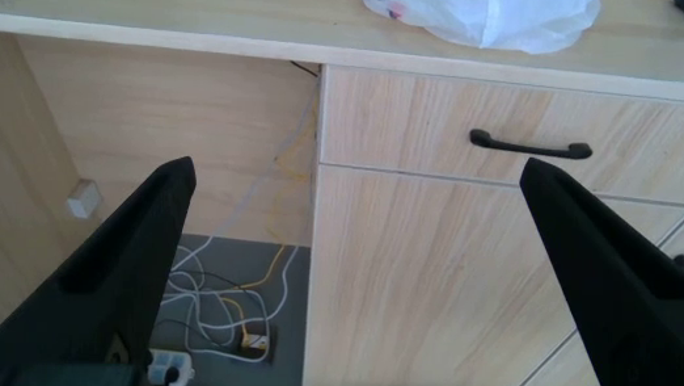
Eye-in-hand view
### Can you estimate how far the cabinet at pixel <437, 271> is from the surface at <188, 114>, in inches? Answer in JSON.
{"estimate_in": 27.2}

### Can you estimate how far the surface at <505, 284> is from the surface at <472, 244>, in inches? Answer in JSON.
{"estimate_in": 4.2}

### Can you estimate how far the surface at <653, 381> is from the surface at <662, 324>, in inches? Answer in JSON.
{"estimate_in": 0.4}

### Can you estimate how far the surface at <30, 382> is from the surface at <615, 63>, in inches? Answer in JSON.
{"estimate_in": 19.5}

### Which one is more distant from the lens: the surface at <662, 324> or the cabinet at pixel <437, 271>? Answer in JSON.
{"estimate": "cabinet at pixel <437, 271>"}

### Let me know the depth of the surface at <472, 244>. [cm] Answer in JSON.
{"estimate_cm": 56.9}

